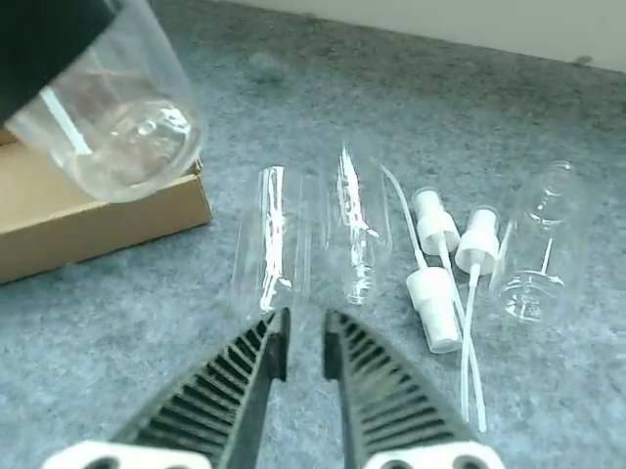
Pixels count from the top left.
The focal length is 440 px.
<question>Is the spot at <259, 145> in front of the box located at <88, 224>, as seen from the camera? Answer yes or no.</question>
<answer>No.</answer>
